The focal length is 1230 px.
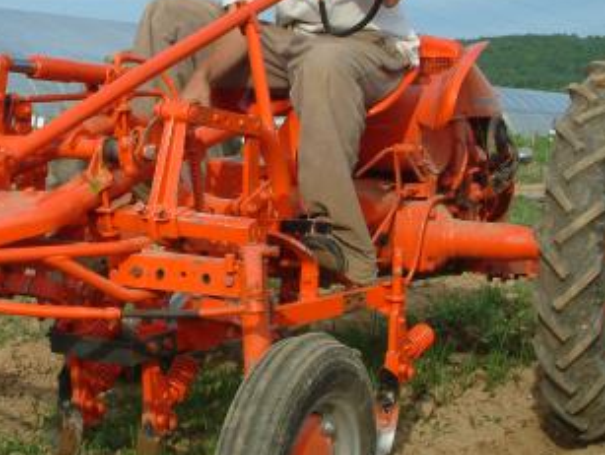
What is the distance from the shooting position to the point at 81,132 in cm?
372

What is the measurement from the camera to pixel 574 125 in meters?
4.25

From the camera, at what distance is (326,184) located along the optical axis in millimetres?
4027

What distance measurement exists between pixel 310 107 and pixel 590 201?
960 millimetres

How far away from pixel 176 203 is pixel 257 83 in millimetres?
612

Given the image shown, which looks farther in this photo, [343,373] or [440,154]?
[440,154]

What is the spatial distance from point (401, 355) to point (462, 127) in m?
1.56

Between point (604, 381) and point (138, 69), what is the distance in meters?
1.88

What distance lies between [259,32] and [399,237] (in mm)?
940

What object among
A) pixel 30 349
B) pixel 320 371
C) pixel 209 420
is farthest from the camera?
pixel 30 349

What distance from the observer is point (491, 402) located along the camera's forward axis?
5.19 m

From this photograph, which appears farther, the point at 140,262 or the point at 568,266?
the point at 568,266

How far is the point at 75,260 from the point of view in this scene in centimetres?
352

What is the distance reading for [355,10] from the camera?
180 inches

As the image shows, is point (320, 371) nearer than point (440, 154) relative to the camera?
Yes

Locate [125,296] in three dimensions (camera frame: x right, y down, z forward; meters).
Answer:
(-0.48, 0.19, 3.34)

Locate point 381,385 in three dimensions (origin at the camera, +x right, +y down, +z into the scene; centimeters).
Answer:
(25, 49, 393)

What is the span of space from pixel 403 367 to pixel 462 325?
2510 mm

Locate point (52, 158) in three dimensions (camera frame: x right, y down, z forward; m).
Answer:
(-0.75, -0.21, 3.69)

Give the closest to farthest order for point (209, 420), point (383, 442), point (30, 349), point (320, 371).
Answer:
point (320, 371), point (383, 442), point (209, 420), point (30, 349)

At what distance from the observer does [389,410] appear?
3.91 meters

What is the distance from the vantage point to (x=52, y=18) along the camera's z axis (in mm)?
34854

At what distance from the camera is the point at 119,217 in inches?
136
